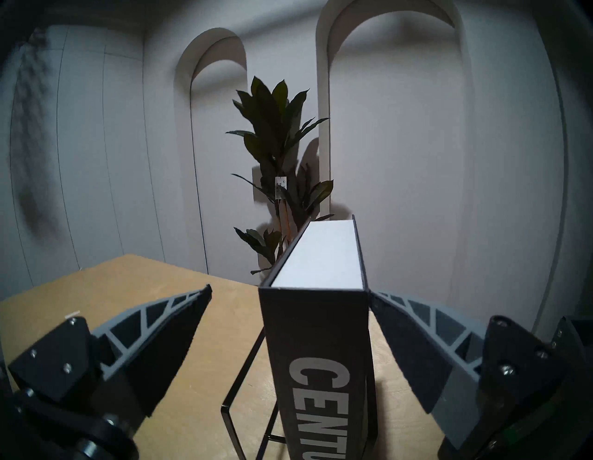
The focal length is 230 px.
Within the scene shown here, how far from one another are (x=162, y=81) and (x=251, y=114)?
4.470 feet

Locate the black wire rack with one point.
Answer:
(238, 384)

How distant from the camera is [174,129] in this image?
5.958 ft

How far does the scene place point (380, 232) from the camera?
1423 millimetres

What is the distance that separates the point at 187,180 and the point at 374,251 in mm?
1692

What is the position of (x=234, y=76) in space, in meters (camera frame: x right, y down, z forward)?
(-0.446, -1.194, 1.648)

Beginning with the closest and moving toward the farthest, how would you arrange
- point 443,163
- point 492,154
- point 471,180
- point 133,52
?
point 492,154
point 471,180
point 443,163
point 133,52

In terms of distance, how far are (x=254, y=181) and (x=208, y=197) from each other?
0.703 meters

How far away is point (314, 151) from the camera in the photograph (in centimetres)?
130.2

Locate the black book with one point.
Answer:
[317,338]

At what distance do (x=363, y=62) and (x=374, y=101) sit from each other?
0.256 metres

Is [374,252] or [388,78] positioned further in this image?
[374,252]

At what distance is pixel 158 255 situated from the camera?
2232 mm

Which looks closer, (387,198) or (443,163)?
(443,163)

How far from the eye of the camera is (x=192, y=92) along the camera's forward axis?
6.154ft

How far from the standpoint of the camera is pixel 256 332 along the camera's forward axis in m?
0.434

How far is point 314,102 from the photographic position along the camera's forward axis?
1241 mm

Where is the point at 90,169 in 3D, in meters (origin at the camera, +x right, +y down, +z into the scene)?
(-1.626, -0.479, 1.581)

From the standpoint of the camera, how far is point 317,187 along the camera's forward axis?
4.223ft
